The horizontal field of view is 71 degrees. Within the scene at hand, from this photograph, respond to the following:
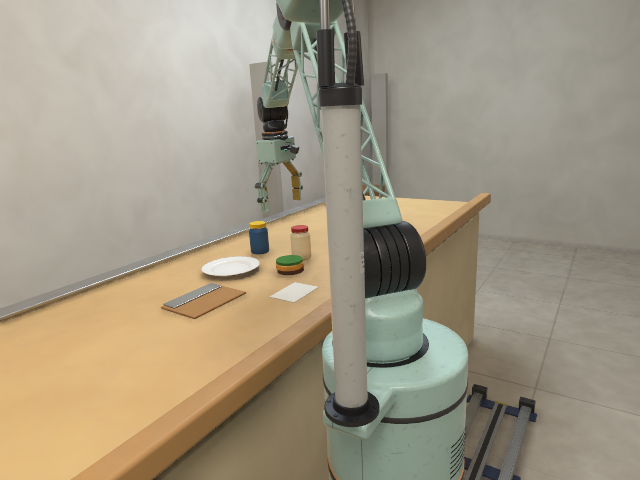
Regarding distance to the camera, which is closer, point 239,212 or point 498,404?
point 498,404

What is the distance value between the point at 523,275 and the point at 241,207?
8.248 ft

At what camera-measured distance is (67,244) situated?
8.245 ft

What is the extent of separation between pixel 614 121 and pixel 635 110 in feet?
0.57

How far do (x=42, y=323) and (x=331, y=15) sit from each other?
1248 mm

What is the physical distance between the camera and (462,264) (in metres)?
2.46

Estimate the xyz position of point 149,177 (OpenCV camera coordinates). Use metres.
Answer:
(-1.118, -0.410, 2.914)

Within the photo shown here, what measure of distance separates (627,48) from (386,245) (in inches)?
173.44

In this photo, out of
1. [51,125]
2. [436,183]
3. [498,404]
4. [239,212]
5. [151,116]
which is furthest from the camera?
[436,183]

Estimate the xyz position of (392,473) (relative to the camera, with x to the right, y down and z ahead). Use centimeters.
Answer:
(13.3, 42.9, 81.7)

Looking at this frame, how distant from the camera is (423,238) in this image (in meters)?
1.78

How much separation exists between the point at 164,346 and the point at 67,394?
0.24 meters

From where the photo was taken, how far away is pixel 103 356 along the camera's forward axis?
1.13 m

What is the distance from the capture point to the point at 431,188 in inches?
205.98

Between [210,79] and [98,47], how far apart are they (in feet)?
2.81

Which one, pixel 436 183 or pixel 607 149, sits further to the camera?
pixel 436 183

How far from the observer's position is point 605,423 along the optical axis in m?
2.08

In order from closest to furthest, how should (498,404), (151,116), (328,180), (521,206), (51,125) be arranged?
1. (328,180)
2. (498,404)
3. (51,125)
4. (151,116)
5. (521,206)

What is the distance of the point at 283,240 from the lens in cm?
207.9

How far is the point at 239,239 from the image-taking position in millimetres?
2136

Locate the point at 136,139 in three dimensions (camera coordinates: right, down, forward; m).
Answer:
(-1.158, -0.634, 2.805)

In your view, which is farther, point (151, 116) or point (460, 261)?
point (151, 116)

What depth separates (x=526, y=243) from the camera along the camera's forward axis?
15.670ft
